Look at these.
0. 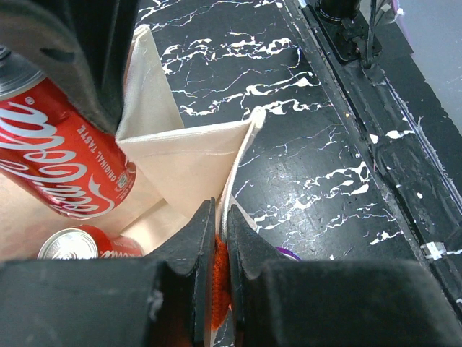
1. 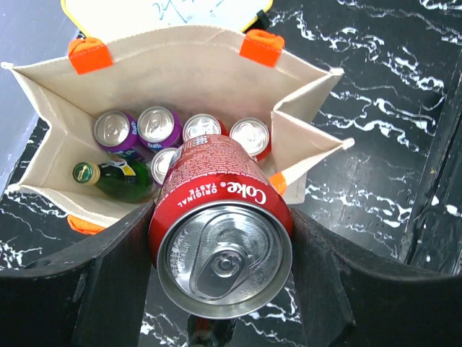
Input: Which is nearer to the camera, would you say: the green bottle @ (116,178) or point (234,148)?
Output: point (234,148)
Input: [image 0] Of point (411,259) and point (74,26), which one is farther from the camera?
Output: point (411,259)
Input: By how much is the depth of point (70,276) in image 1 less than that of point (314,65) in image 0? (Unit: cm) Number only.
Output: 37.4
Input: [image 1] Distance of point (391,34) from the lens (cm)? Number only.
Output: 51.1
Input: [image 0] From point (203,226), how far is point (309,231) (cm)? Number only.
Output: 27.9
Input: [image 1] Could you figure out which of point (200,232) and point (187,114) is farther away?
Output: point (187,114)
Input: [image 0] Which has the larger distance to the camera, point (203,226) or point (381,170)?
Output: point (381,170)
